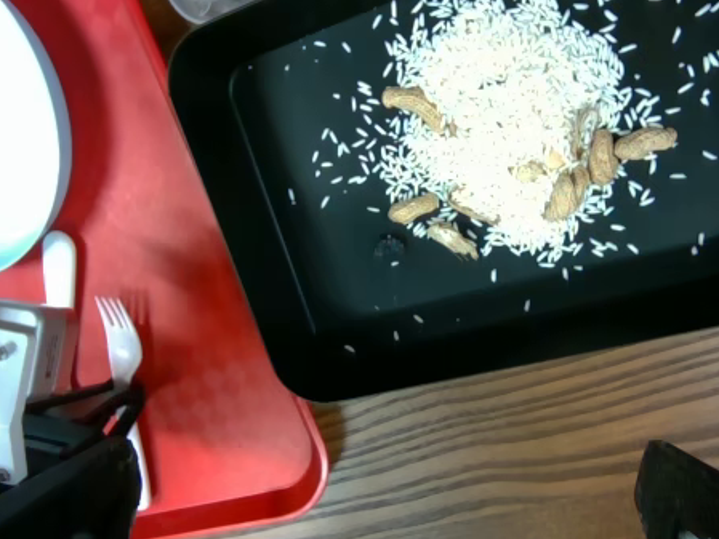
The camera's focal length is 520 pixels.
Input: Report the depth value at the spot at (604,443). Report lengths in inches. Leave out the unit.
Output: 10.7
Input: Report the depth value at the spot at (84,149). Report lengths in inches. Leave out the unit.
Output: 12.0
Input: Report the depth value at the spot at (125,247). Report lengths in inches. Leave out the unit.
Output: 12.4
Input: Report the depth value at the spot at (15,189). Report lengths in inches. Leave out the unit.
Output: 12.7
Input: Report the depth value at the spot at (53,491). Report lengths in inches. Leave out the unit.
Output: 2.9
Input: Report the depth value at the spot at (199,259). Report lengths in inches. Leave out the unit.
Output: 12.0
